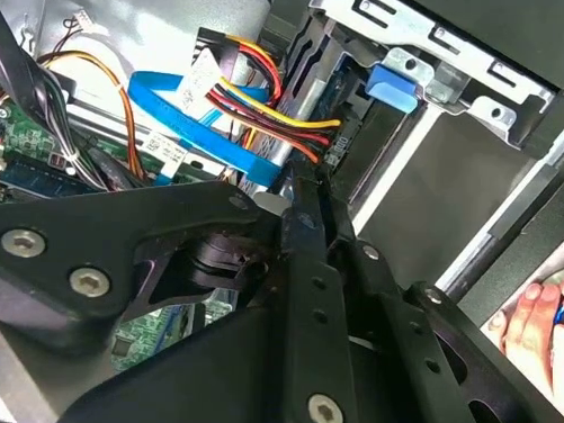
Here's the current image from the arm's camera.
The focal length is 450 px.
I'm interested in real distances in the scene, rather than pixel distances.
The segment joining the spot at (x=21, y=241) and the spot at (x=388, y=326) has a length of 6.9 cm.
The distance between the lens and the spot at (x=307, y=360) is 6.9 cm.
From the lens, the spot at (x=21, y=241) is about 6.9 cm away.
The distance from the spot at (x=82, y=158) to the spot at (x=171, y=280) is 15.8 cm.
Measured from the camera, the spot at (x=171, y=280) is 10.4 cm away.
